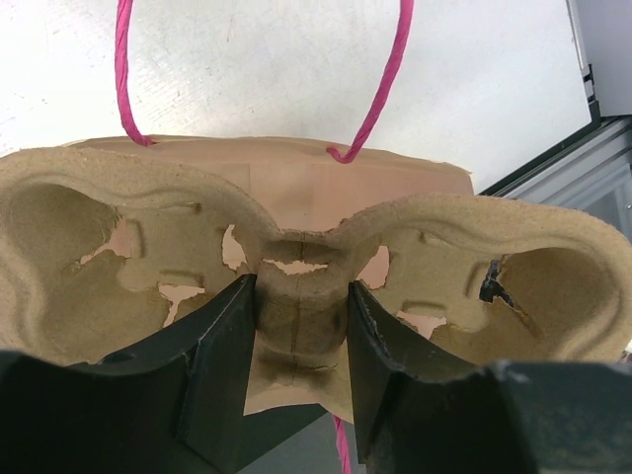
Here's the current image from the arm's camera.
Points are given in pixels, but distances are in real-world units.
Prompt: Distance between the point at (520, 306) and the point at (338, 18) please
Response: 0.361 m

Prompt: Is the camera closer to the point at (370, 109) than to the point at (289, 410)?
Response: yes

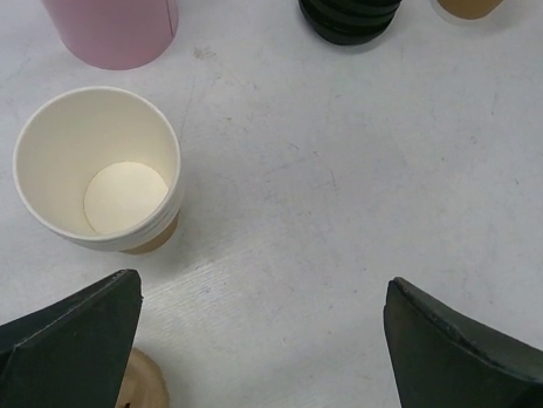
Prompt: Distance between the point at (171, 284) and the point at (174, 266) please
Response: 0.014 m

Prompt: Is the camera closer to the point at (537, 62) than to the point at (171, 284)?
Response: no

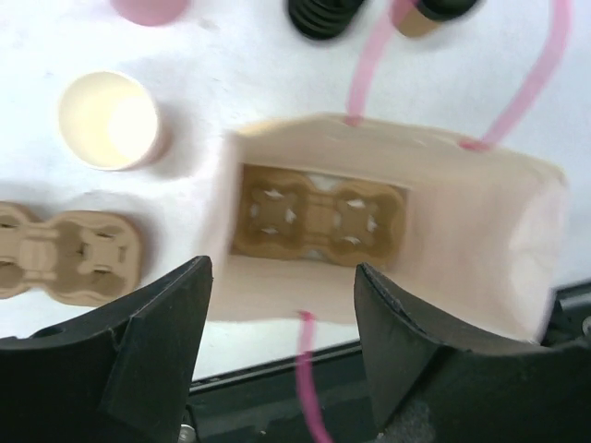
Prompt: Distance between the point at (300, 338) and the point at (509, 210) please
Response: 0.322 m

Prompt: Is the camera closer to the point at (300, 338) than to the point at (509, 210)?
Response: no

